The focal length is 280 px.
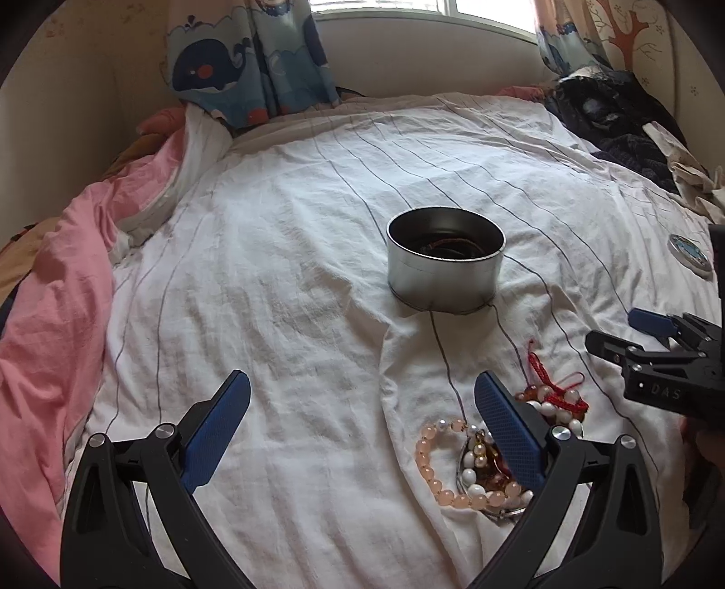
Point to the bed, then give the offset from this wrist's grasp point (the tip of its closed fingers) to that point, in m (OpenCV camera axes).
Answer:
(272, 272), offset (-0.077, -0.055, 0.106)

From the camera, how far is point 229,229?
31.0cm

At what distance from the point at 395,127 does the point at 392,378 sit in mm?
663

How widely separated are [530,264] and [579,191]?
244 millimetres

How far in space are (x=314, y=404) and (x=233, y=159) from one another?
65.9cm

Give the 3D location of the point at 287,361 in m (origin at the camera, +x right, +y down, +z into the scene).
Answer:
(-0.049, 0.044, 0.180)

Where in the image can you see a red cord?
(544, 376)

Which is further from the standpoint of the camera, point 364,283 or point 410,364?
point 364,283

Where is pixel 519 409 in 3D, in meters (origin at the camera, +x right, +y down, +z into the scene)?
(0.052, 0.038, 0.077)

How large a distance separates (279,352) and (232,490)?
0.324 feet

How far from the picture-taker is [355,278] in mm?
219

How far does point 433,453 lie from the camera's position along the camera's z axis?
12.8 centimetres

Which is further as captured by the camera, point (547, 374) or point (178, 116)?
point (178, 116)

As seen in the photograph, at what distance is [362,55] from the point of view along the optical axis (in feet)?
2.414

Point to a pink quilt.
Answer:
(55, 317)

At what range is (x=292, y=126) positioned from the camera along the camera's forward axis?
2.151 ft

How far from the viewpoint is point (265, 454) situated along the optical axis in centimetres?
13.3

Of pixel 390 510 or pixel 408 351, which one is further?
pixel 408 351

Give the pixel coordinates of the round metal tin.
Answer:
(447,272)

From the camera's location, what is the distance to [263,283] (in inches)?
8.99

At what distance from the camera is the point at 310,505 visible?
0.352 ft
